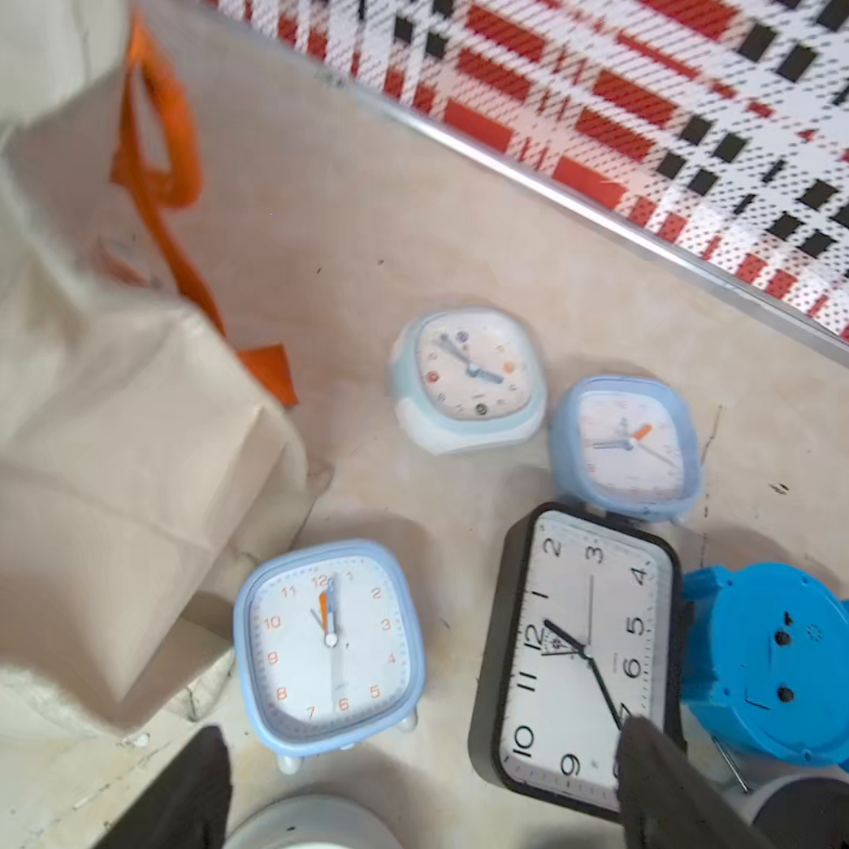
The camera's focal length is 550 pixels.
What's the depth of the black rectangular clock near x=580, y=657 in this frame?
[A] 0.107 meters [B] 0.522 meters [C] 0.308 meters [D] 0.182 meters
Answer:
C
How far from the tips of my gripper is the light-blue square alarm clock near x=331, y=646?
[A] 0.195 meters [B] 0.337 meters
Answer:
A
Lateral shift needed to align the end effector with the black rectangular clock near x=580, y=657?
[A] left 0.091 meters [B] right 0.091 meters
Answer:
B
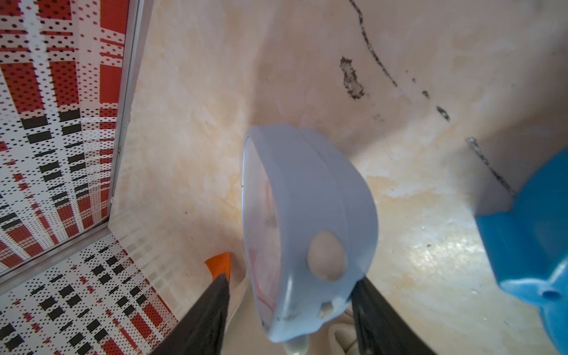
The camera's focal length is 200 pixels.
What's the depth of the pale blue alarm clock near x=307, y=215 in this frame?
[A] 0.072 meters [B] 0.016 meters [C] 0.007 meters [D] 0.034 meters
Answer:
A
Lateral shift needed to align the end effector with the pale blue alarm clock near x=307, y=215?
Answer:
right 0.007 meters
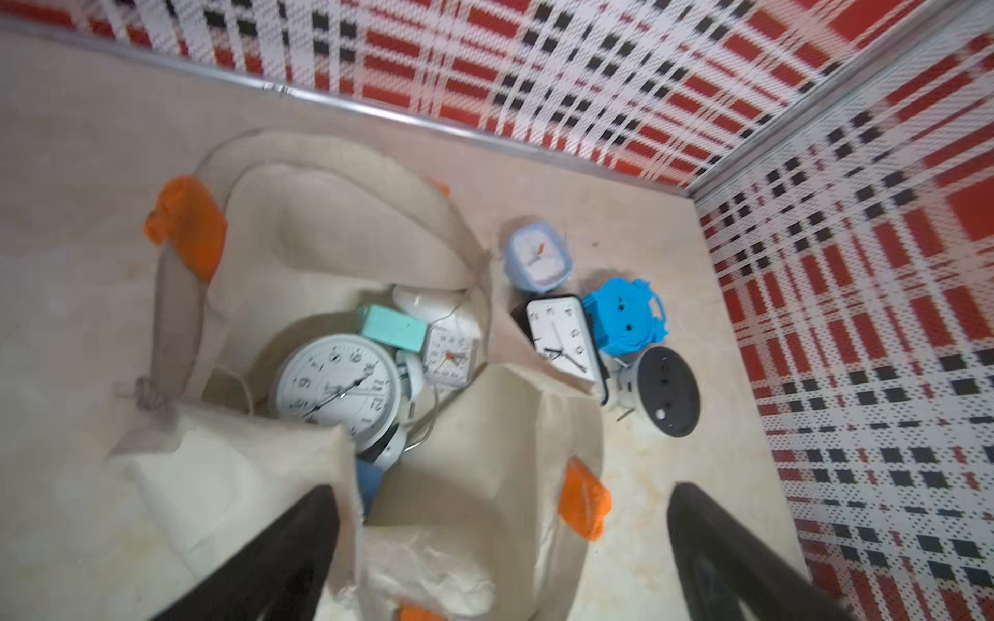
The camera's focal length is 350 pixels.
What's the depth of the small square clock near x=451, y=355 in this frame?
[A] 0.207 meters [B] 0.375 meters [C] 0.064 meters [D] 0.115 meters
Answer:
B
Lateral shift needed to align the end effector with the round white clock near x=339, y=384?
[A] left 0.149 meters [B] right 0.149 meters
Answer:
A
